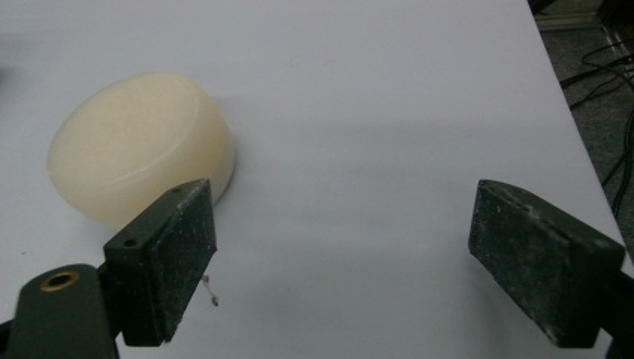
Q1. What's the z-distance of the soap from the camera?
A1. 4.4 in

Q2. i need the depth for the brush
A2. I don't see any brush in this image.

